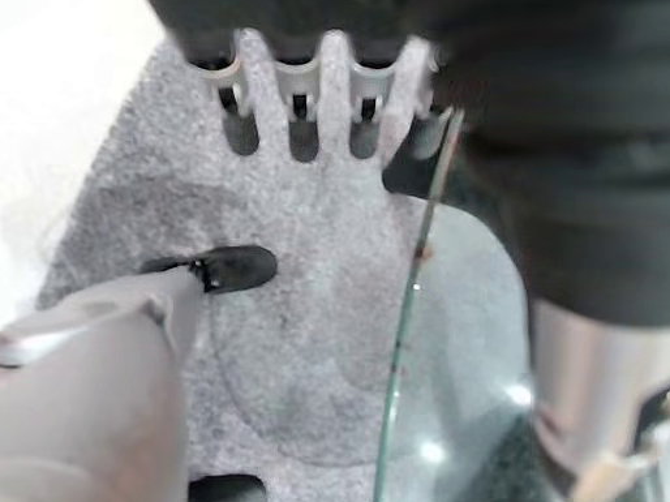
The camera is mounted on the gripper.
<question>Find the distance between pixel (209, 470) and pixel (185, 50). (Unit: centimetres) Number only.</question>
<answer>69.0</answer>
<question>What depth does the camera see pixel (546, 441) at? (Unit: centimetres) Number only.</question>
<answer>7.0</answer>
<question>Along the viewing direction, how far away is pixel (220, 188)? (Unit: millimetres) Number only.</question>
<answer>643</answer>
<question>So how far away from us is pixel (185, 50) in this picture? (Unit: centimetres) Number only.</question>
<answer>9.8</answer>
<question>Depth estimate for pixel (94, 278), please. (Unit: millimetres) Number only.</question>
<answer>597</answer>
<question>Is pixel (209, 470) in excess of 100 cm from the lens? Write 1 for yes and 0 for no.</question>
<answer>0</answer>
